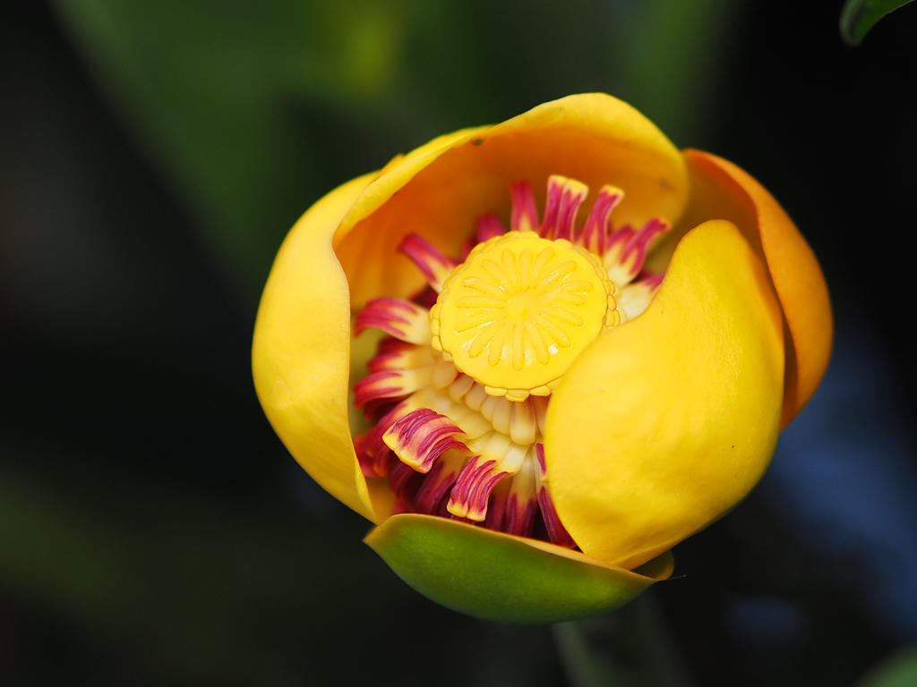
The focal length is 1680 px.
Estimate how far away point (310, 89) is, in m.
0.146
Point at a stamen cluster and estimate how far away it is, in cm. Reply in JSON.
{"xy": [494, 357], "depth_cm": 11.5}
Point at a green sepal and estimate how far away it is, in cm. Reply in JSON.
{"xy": [504, 572], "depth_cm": 10.5}
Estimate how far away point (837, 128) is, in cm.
16.2
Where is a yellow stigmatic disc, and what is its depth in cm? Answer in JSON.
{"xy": [522, 312], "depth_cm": 11.7}
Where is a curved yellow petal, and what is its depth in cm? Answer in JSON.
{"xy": [489, 176], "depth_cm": 12.8}
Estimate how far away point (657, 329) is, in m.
0.102
